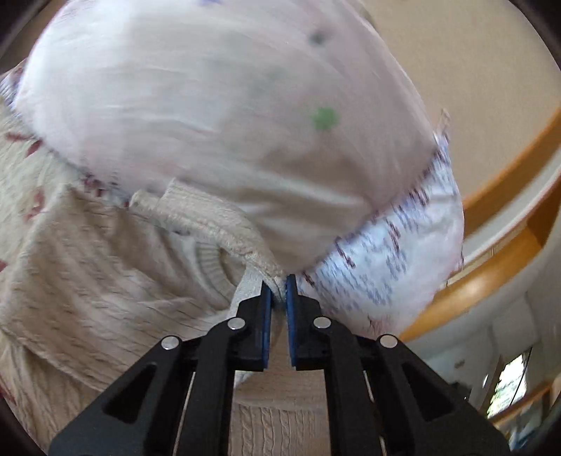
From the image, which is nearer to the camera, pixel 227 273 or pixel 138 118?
pixel 138 118

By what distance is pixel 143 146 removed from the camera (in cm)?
12.9

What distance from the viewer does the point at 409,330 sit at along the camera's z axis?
1.315 meters

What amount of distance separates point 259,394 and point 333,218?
21.8cm

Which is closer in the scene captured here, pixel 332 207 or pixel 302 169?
pixel 302 169

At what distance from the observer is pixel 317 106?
141 mm

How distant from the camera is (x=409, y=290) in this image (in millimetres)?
356

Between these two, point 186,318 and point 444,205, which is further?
point 444,205

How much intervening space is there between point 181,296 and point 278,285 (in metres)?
0.114

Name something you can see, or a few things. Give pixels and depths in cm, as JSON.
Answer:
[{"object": "sweater", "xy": [210, 224], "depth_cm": 11.9}, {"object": "blue-print pillow", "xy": [385, 253], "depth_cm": 30.9}, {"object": "pale pink pillow", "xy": [228, 116], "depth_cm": 13.0}]

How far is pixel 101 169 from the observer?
0.141 meters

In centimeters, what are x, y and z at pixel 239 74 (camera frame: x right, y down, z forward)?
(-2.6, -10.2, 11.3)

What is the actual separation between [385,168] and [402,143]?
35 mm

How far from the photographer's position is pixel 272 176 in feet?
0.566

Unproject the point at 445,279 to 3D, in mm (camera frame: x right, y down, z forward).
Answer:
(405, 120, 400)

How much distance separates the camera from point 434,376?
0.145 ft

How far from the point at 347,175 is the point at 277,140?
0.087m

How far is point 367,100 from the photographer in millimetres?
148
